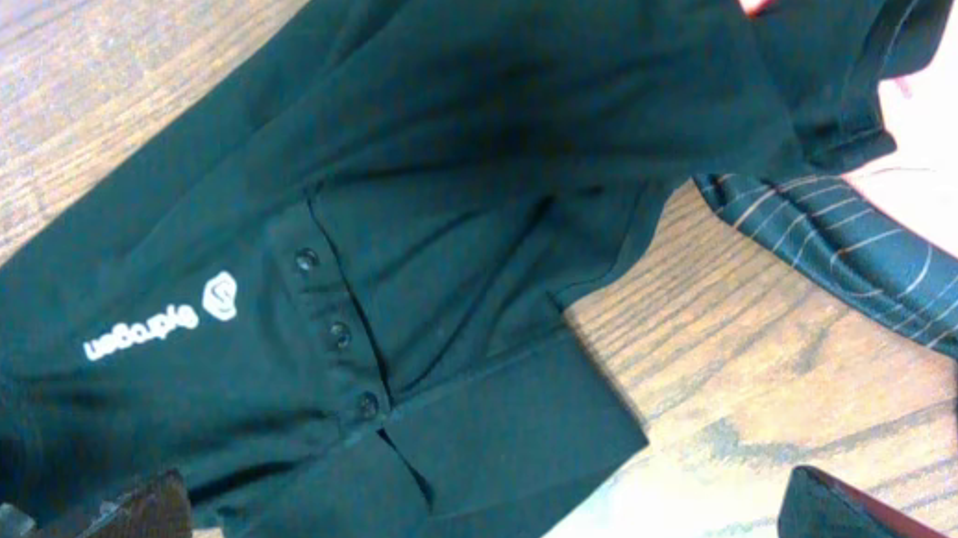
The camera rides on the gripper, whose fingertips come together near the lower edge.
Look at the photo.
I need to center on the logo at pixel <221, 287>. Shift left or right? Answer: left
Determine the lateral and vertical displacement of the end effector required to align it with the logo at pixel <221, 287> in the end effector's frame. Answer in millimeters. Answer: left: 139 mm; down: 56 mm
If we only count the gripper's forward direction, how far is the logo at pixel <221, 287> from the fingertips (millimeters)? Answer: 216 mm
